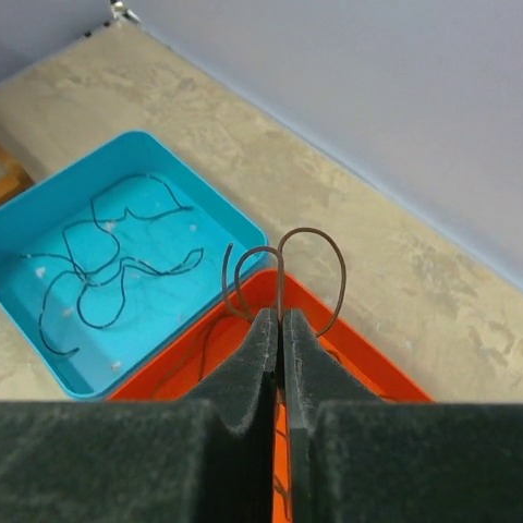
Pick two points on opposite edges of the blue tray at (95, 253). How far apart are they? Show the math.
Actual span ≈ 19.6 cm
Edge pixels: (18, 326), (204, 182)
Span in the image = sqrt((204 - 18)^2 + (326 - 182)^2) = 235 px
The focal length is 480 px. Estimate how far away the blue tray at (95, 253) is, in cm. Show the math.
Depth = focal length * actual span / span in the image = 480 * 19.6 / 235 = 40.0 cm
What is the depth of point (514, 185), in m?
0.364
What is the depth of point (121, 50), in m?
0.566
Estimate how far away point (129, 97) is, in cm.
52.6
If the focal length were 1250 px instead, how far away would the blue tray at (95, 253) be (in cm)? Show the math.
Depth = focal length * actual span / span in the image = 1250 * 19.6 / 235 = 104.3 cm
